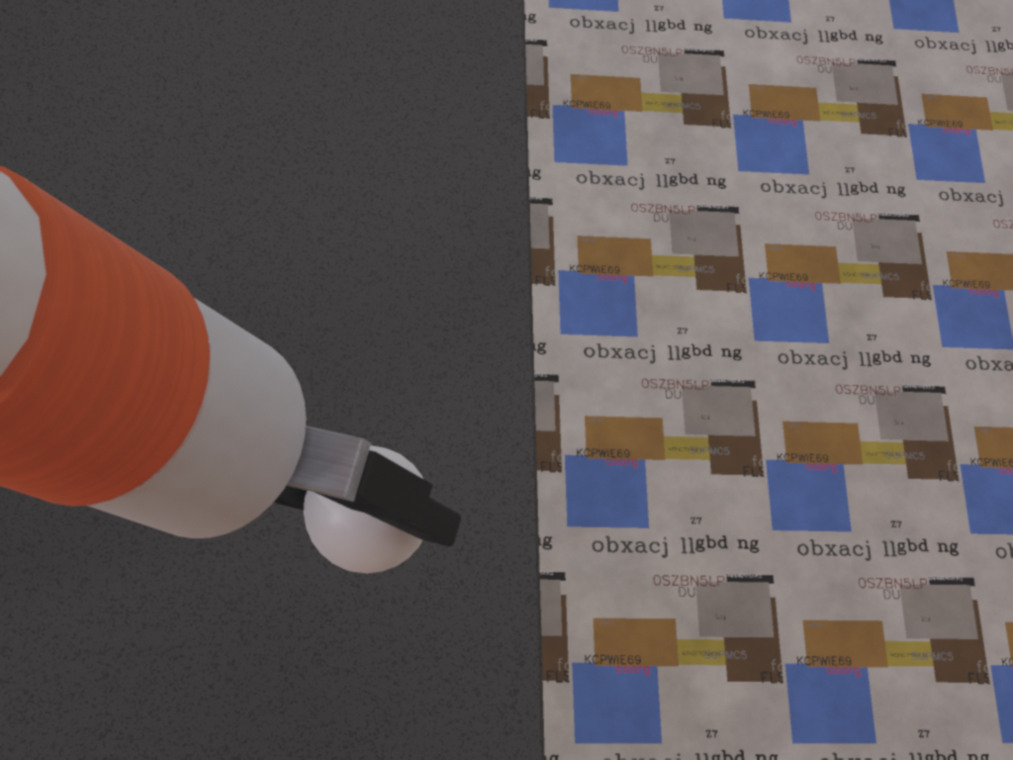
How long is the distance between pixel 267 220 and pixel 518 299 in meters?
0.134

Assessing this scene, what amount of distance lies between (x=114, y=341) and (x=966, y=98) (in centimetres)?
154.5

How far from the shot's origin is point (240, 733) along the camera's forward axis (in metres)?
0.595

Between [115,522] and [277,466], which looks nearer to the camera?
[277,466]

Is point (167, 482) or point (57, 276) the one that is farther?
point (167, 482)

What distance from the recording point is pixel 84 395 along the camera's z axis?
0.278 meters

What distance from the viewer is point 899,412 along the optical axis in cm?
147.7

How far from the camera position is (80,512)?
0.624 meters

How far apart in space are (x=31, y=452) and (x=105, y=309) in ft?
0.109

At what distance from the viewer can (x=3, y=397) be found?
0.262 m

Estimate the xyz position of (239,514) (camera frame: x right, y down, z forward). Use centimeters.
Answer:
(-6.9, 3.5, 35.3)

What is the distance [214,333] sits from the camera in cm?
32.6

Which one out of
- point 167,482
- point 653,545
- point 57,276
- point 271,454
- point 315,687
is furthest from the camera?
point 653,545

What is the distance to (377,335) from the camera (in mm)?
675

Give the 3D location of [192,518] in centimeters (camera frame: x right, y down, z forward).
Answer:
(-7.9, 3.5, 34.4)

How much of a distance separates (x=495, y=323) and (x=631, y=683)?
731mm

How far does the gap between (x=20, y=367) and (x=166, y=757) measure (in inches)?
14.55

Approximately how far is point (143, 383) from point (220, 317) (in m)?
0.052

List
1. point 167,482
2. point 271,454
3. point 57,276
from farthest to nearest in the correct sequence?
1. point 271,454
2. point 167,482
3. point 57,276

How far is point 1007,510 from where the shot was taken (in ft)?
4.748

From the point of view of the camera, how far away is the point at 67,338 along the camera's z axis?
26.8cm

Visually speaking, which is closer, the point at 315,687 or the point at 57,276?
the point at 57,276

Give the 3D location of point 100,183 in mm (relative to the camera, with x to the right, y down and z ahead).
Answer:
(-205, -99, 690)
